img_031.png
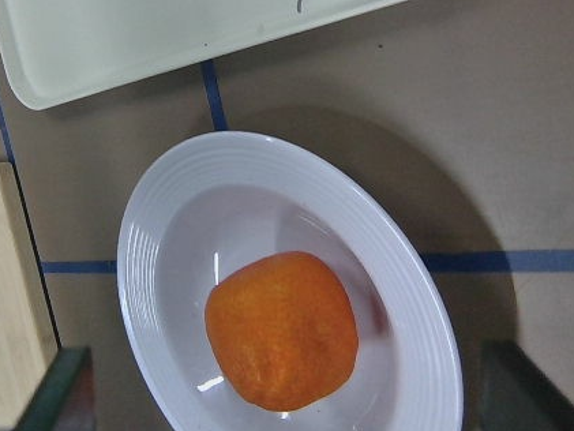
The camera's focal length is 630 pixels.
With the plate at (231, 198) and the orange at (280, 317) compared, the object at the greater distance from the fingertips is the plate.
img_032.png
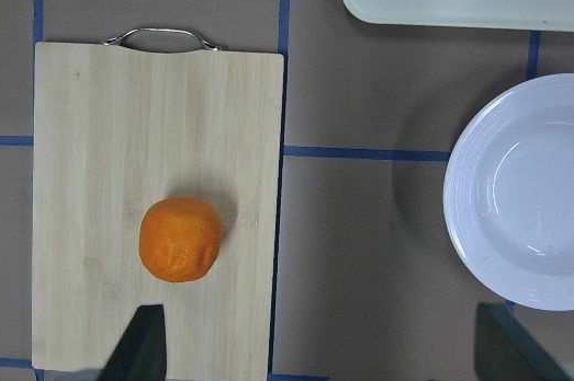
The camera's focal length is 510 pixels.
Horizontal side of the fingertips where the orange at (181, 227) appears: left
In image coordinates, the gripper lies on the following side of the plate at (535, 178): left.
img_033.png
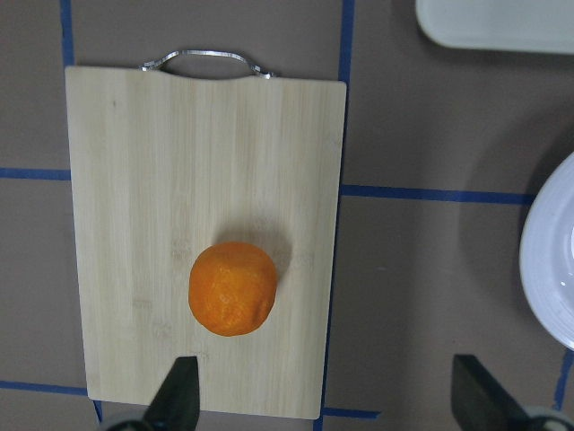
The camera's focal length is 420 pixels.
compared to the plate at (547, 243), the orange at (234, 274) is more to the left in this shot.
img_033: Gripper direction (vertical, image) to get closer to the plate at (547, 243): up.
